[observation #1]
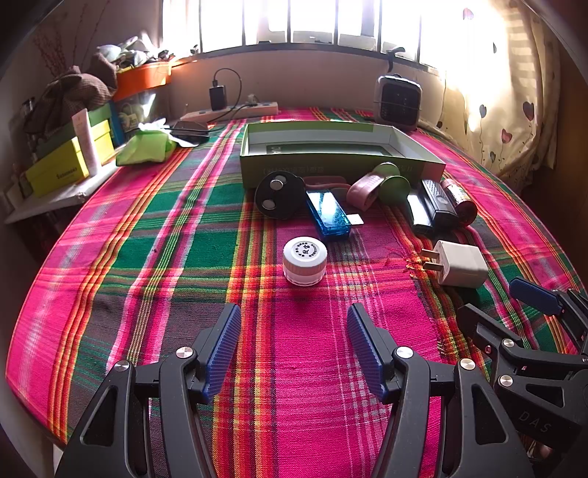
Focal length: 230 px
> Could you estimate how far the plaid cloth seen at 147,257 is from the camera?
15.5 cm
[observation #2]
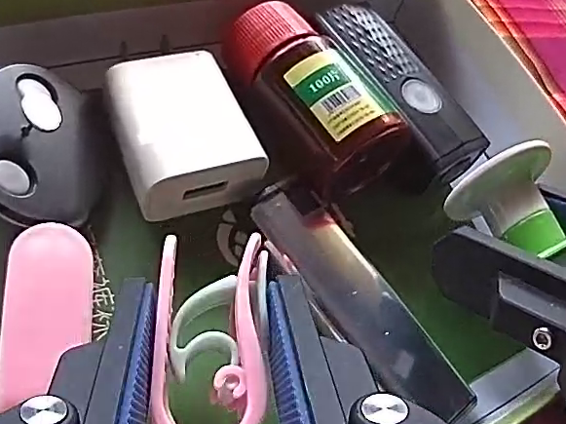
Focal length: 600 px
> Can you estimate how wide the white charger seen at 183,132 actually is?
3.3 cm
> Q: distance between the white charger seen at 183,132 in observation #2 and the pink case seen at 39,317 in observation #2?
5.9 cm
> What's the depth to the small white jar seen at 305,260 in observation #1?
12.9 cm
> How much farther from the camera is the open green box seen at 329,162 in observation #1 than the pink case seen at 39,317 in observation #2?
9.6 cm
